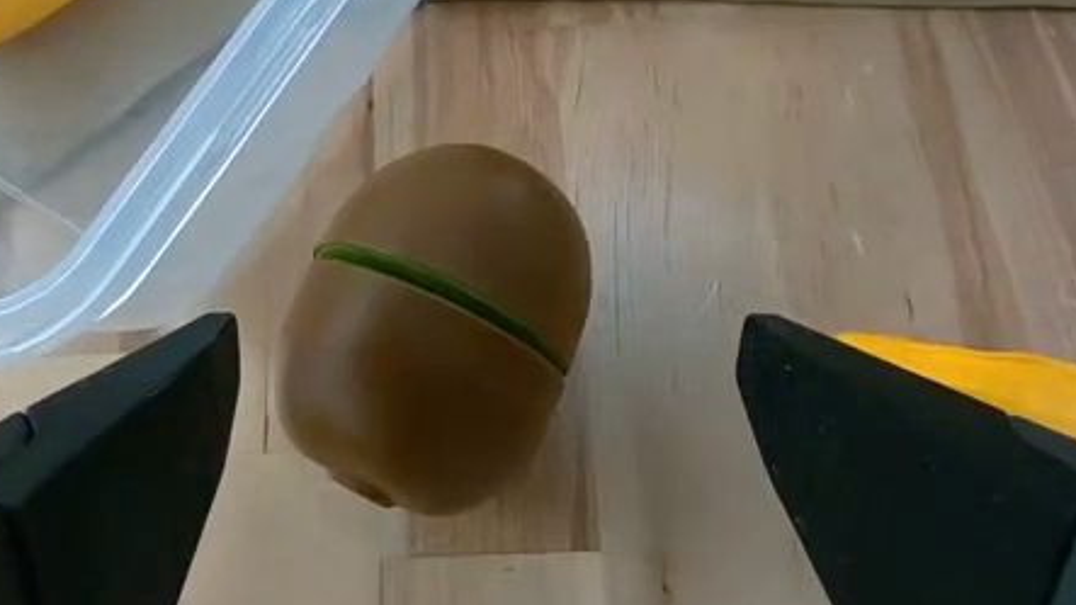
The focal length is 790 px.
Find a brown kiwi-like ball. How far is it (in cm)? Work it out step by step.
Position in the image: (443, 297)
Edges: (365, 497), (507, 153)
Size in pixels = sqrt((507 - 365)^2 + (497 - 153)^2) = 372 px
Physical size ≈ 6.4 cm
Distance = focal length * physical size / size in pixels = 790 * 6.4 / 372 = 13.6 cm
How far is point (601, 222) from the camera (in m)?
0.17
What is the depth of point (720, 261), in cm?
16.9
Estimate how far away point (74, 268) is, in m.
0.11
